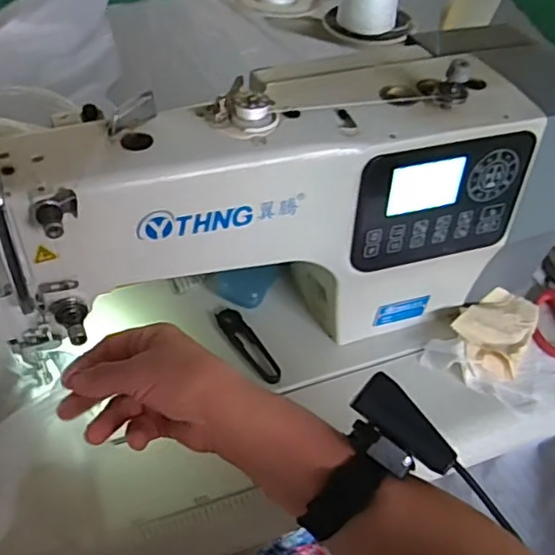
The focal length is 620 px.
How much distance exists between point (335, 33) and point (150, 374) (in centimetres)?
62.4

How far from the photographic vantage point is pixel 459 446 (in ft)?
1.85

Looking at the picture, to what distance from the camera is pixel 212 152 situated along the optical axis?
433 millimetres

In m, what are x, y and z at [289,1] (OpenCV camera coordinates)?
(0.015, -0.379, 0.909)

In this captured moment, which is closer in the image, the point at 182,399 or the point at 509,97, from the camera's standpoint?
the point at 182,399

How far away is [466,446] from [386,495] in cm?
21.9

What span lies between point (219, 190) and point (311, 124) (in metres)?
0.09

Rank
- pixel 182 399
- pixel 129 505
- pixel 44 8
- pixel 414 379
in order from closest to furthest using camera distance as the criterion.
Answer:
pixel 182 399, pixel 129 505, pixel 414 379, pixel 44 8

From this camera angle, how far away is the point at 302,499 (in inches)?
14.69

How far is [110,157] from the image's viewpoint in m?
0.41

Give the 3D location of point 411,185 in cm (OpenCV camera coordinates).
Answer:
(10.0, -6.8, 48.3)

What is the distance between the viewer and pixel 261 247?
1.561 ft

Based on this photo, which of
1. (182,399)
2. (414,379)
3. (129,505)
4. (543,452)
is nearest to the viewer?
(182,399)

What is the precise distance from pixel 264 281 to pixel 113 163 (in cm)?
25.2

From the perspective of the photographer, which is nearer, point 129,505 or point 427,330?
point 129,505

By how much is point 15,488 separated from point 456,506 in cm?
31.1

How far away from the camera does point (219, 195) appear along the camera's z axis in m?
0.43

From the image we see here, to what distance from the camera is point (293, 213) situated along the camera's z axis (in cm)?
46.5

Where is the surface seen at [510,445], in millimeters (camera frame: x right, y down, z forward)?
(212, 153, 559)

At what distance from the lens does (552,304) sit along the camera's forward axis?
26.33 inches

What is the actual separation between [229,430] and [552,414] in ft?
1.15

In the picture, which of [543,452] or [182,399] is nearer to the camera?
[182,399]

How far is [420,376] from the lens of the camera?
0.59 m
